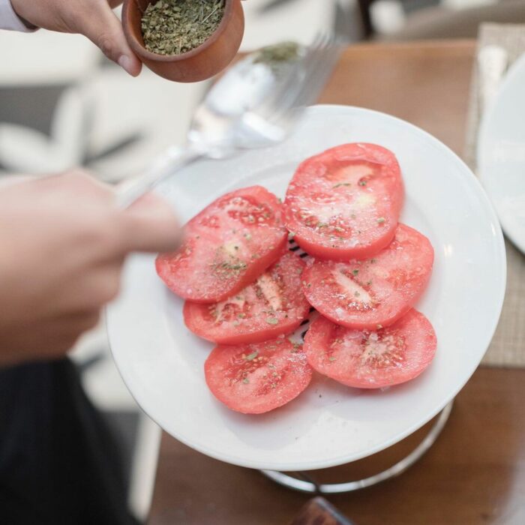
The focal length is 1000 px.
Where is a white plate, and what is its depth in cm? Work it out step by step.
Position in the image: (324, 403)
Opposite edges: (150, 415), (486, 202)
Size in the image = sqrt((486 - 150)**2 + (415 - 202)**2) = 398 px
True size ~ 26.5 cm
Distance = focal length * true size / size in the image = 1000 * 26.5 / 398 = 66.6 cm
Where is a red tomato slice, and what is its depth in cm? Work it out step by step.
Position in the image: (372, 351)
Opposite edges: (306, 354), (435, 348)
Size in the image = sqrt((435 - 306)**2 + (354 - 348)**2) = 129 px
True size ~ 8.3 cm
Distance = focal length * true size / size in the image = 1000 * 8.3 / 129 = 64.3 cm
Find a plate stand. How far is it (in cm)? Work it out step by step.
Position in the image: (370, 481)
Opposite edges: (279, 484), (444, 427)
Size in the image = sqrt((444 - 279)**2 + (484 - 427)**2) = 175 px
True size ~ 12.3 cm
Distance = focal length * true size / size in the image = 1000 * 12.3 / 175 = 70.3 cm
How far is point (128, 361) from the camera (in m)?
0.68
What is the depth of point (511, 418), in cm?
70.3
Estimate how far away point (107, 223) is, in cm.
52.2
